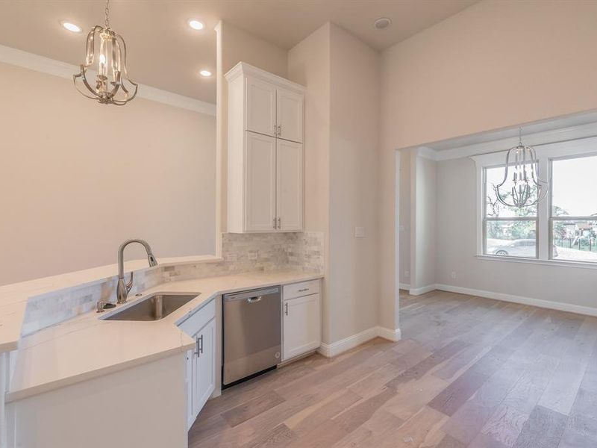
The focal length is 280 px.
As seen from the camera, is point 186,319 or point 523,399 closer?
point 186,319

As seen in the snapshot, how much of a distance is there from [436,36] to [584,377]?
3647 mm

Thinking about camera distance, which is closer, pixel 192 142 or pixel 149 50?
pixel 149 50

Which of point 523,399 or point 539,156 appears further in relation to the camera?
point 539,156

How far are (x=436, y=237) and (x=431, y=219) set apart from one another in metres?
0.44

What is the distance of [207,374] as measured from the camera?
2.15 m

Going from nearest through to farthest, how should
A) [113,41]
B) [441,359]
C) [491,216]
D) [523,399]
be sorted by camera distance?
[113,41] → [523,399] → [441,359] → [491,216]

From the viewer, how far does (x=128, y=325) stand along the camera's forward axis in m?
1.54

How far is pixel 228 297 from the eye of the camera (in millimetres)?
2392

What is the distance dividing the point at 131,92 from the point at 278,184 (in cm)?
338

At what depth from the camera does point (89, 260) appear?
3808 millimetres

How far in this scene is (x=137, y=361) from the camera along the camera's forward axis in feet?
3.85

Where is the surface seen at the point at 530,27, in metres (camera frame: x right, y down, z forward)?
(2.00, -1.70, 2.50)

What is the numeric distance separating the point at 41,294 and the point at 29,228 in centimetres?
274

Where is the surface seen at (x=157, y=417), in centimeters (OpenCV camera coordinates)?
(-62, 85, 124)

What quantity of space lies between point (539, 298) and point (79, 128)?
7.66m

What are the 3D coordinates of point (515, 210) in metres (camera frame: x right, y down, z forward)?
(4.01, -0.26, 5.35)

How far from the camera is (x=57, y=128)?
11.8 feet

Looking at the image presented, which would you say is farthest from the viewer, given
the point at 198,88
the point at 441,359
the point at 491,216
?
the point at 491,216

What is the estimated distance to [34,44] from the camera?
10.7 feet

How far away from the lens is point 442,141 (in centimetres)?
314

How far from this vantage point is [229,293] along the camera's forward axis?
2404 millimetres

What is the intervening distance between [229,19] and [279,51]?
0.69m
